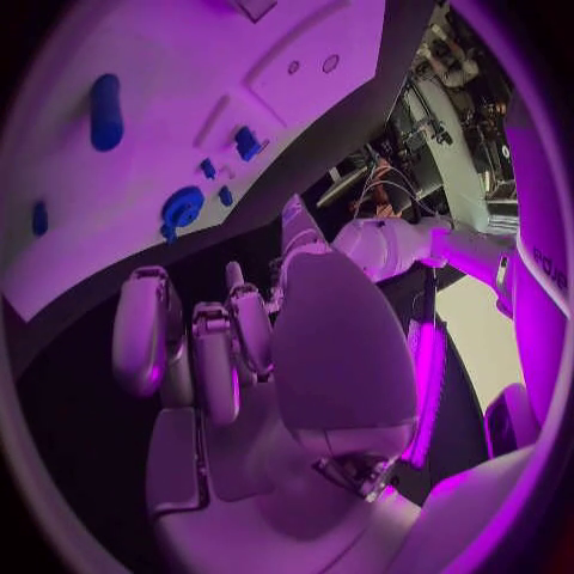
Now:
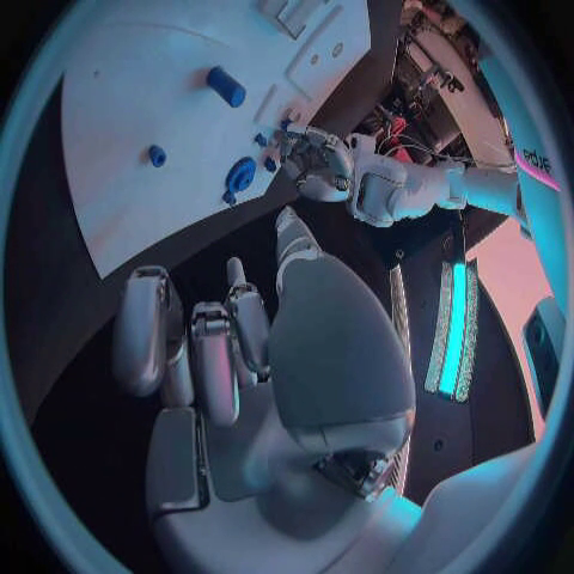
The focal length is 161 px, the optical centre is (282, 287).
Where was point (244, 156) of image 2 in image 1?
[185, 185]
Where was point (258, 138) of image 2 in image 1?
[205, 164]
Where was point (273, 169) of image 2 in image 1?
[230, 199]
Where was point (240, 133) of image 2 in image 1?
[175, 158]
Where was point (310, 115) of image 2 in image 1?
[284, 143]
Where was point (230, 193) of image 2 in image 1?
[167, 226]
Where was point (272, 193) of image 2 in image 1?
[233, 220]
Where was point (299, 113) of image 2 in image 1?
[267, 138]
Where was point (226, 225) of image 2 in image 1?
[173, 253]
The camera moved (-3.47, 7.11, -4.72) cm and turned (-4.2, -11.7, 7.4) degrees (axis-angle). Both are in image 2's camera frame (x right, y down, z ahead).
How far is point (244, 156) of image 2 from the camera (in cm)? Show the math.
Same point in image 1: (185, 185)
Lens distortion: too large to triangulate
Depth by eye ~ 22.5 cm
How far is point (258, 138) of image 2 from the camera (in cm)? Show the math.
Same point in image 1: (205, 164)
Lens distortion: too large to triangulate
Depth by eye ~ 20.8 cm
